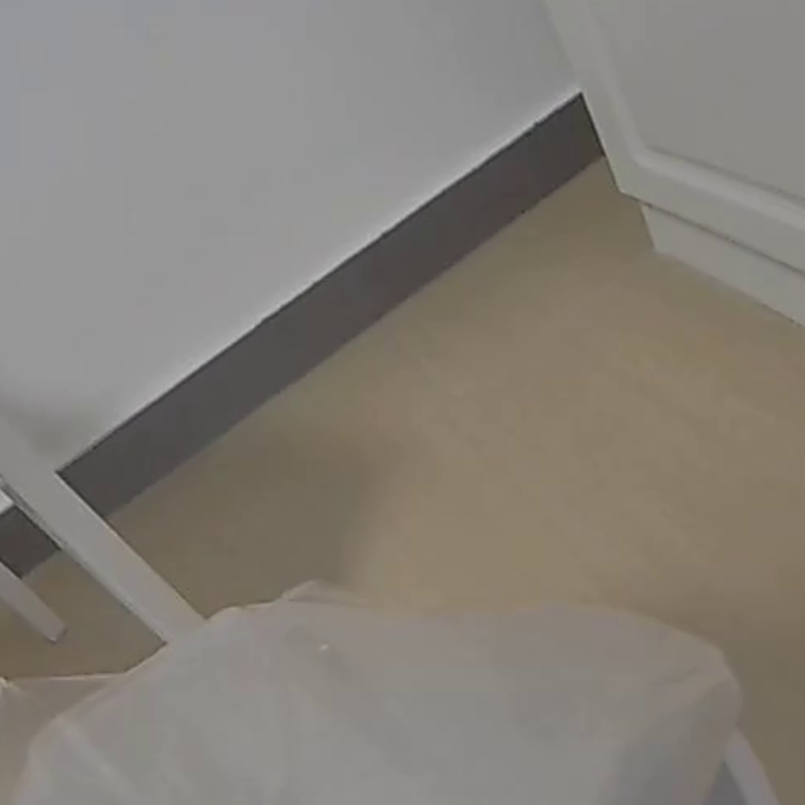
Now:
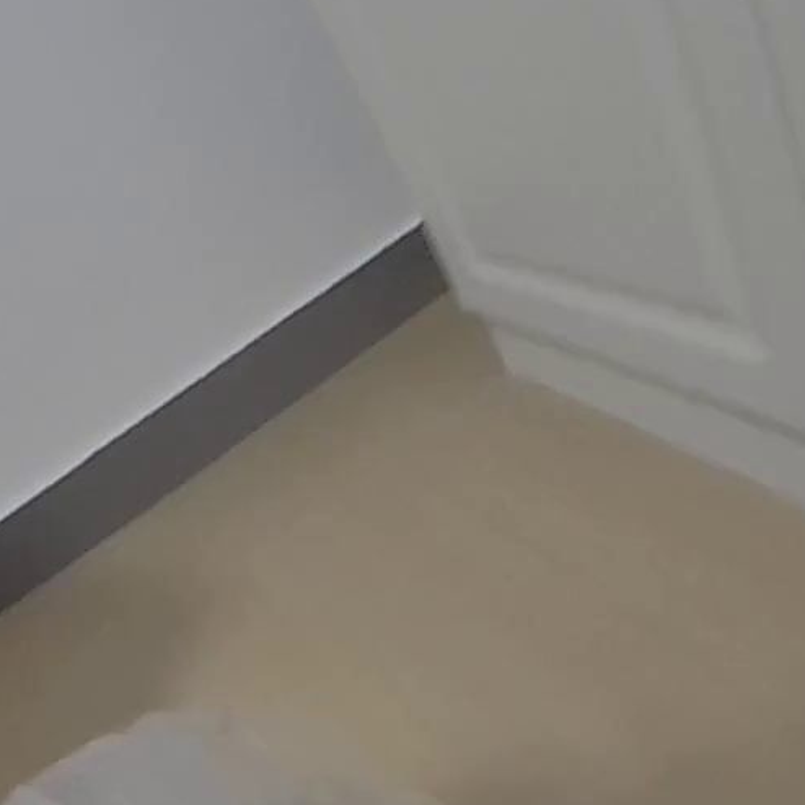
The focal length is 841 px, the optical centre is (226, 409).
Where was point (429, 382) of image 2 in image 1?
[581, 255]
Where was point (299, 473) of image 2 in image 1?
[458, 336]
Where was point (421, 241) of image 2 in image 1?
[580, 113]
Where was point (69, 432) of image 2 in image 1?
[241, 298]
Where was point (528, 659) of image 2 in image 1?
[685, 516]
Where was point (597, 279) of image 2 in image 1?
[761, 182]
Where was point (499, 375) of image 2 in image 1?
[647, 251]
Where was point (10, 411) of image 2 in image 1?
[188, 280]
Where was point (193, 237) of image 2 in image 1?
[358, 112]
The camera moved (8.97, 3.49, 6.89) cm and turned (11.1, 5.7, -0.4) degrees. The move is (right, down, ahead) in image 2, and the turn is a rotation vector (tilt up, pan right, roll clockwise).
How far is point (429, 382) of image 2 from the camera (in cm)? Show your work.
In image 1: (581, 255)
Lens distortion: too large to triangulate
Depth ≈ 85.8 cm
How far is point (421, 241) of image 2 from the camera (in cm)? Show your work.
In image 1: (580, 113)
Lens distortion: too large to triangulate
Depth ≈ 95.7 cm
